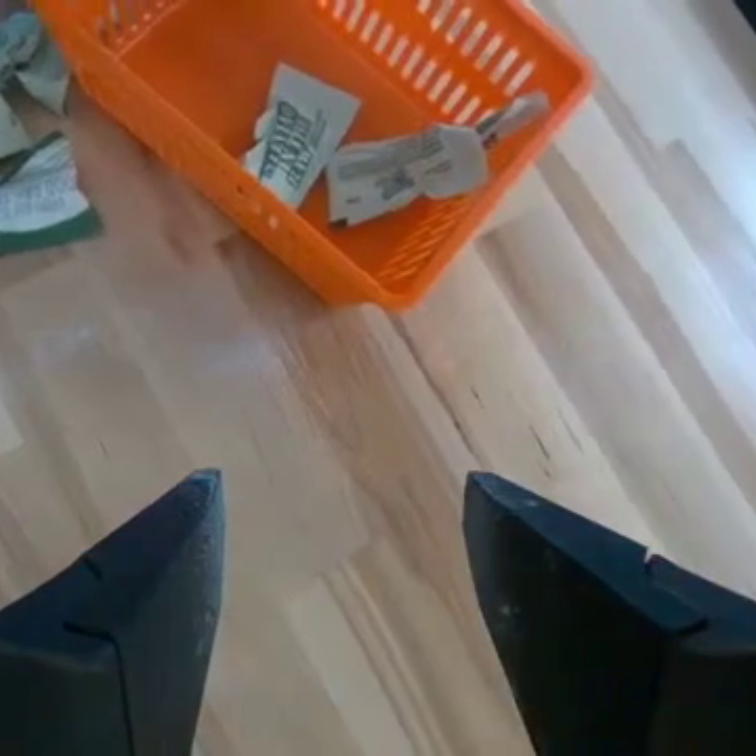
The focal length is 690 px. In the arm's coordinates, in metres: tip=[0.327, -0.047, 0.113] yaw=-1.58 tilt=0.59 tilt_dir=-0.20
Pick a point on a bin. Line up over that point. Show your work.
Bin: pixel (190, 85)
Going straight down, the gripper lands at: (268, 514)
Gap right in the picture ≈ -0.031 m
Gap up in the picture ≈ 0.156 m
Picture right, in the arm's axes = (cos(yaw), sin(yaw)) = (cos(-1.58), sin(-1.58)) = (-0.009, -1.000)
Picture up, in the arm's axes = (-sin(yaw), cos(yaw)) = (1.000, -0.009)
Move = gap right × picture right + gap up × picture up = -0.031 × (-0.009, -1.000) + 0.156 × (1.000, -0.009) = (0.156, 0.030) m
Goal = tip + move = (0.327, -0.047) + (0.156, 0.030) = (0.483, -0.017) m
Length of the move = √(0.156² + 0.030²) = 0.159 m
Lined up before moving (within 0.02 m)? 0.159 ≥ 0.02, so no
